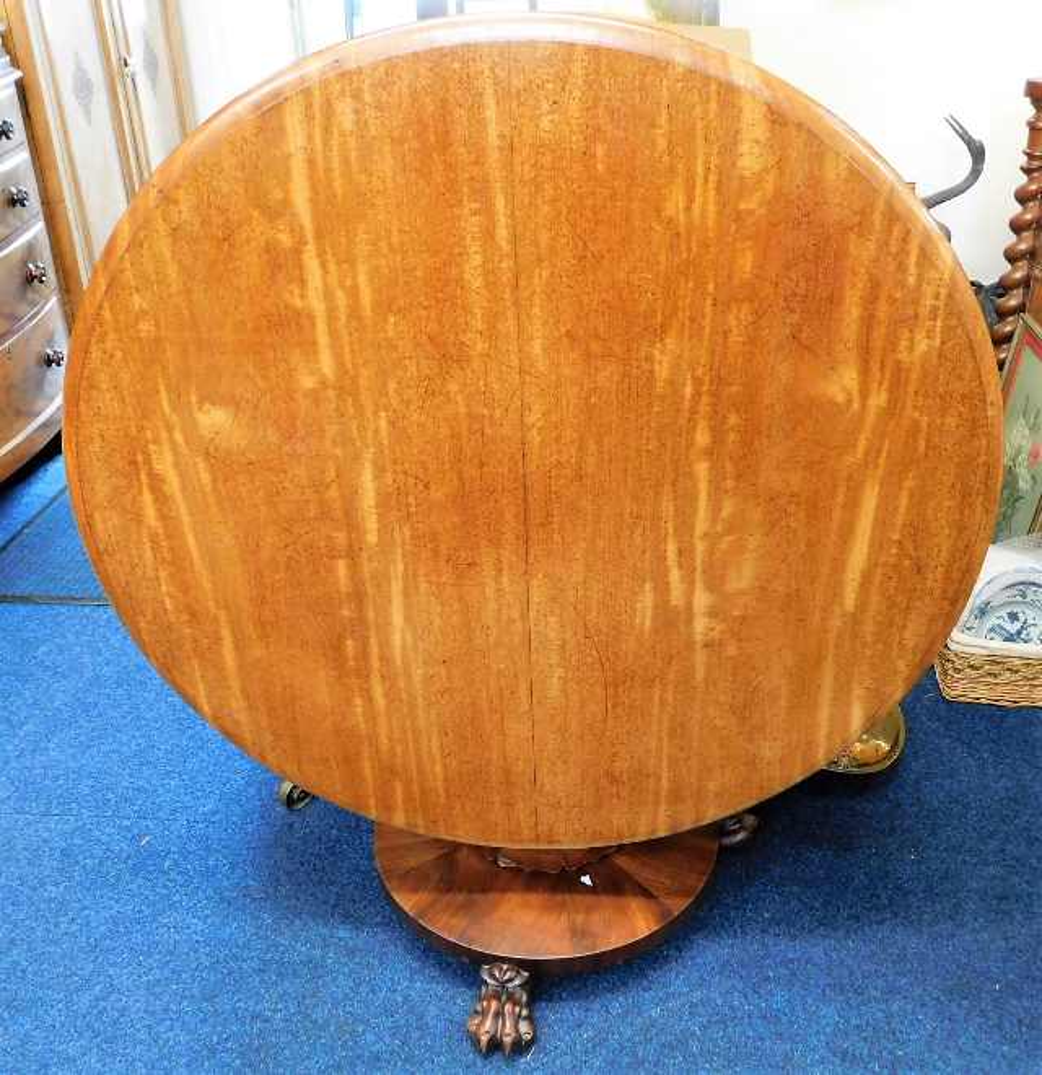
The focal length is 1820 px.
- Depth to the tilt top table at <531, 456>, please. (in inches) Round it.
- It's about 92 inches away.
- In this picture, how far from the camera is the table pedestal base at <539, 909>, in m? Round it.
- Roughly 2.82 metres from the viewpoint.
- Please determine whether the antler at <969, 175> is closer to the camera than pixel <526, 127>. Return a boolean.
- false
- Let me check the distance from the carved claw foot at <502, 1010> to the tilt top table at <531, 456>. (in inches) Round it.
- 35 inches or so.
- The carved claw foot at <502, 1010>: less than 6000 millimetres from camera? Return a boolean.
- true
